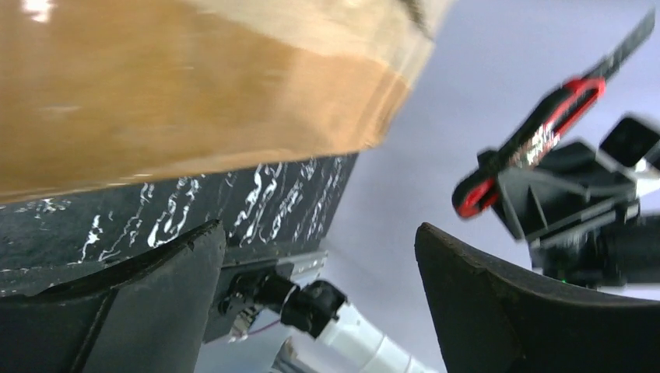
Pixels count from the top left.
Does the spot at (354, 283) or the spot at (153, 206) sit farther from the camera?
spot at (354, 283)
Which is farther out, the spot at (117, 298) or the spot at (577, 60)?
spot at (577, 60)
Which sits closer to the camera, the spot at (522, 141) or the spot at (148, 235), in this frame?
spot at (522, 141)
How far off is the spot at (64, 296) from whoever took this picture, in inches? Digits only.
2.6
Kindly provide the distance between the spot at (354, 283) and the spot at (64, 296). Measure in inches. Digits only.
31.8
